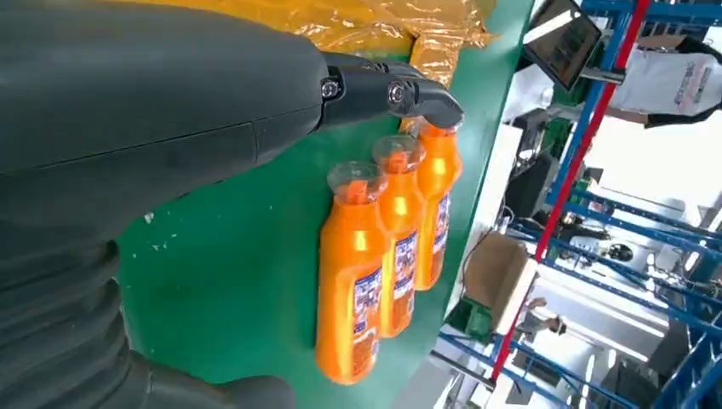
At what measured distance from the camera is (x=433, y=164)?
0.460 meters

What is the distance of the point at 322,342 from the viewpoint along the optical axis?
1.477ft

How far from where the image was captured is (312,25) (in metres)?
0.294

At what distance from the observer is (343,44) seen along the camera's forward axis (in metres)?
0.333

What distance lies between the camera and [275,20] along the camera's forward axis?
0.869 ft

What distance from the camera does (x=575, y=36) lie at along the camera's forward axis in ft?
2.637

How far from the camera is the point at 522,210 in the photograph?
1.176 m

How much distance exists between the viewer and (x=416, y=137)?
1.554ft

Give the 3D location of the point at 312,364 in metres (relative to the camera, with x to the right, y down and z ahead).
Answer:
(-0.076, 0.217, 0.502)

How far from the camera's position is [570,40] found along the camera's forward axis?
2.599 feet
